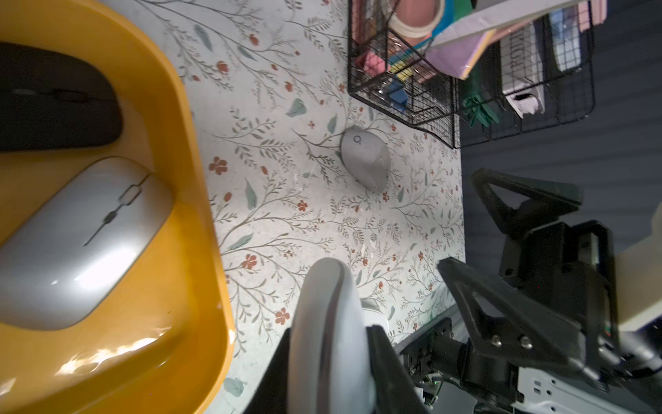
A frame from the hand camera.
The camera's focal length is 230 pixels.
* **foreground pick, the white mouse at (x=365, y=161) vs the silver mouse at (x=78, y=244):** the silver mouse
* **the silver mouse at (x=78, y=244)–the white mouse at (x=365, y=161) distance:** 290 millimetres
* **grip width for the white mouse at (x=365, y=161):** 89 millimetres
